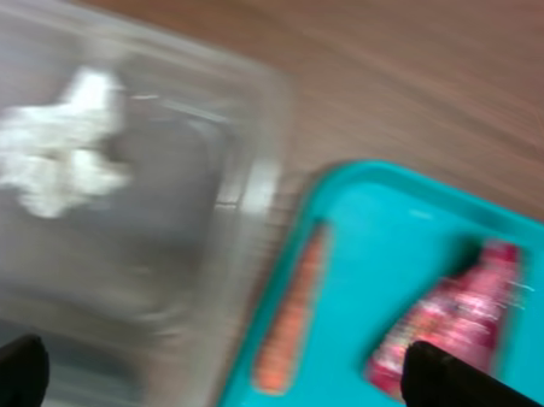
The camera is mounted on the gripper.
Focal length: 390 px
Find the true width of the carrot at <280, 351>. Approx. 2.3 centimeters.
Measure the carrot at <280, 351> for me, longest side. Approx. 12.3 centimeters.
